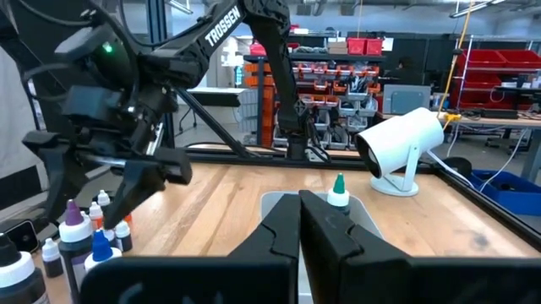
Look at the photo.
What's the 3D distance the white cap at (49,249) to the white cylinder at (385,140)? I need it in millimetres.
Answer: 570 mm
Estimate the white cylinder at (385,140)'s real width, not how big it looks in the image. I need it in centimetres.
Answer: 8.2 cm
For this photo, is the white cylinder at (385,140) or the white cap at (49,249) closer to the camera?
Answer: the white cap
